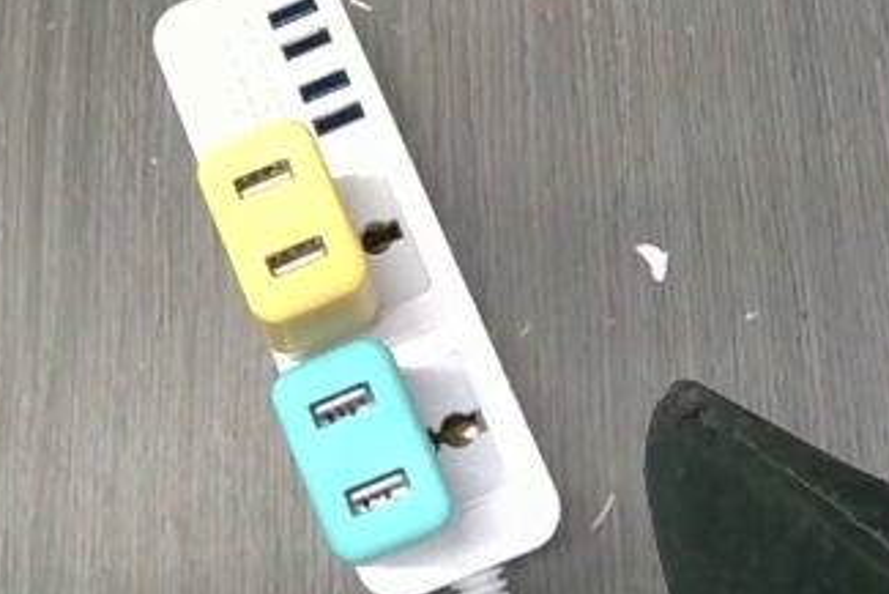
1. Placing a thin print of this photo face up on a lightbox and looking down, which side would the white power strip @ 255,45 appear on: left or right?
left
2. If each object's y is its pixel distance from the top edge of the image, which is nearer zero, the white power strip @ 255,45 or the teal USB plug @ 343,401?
the white power strip
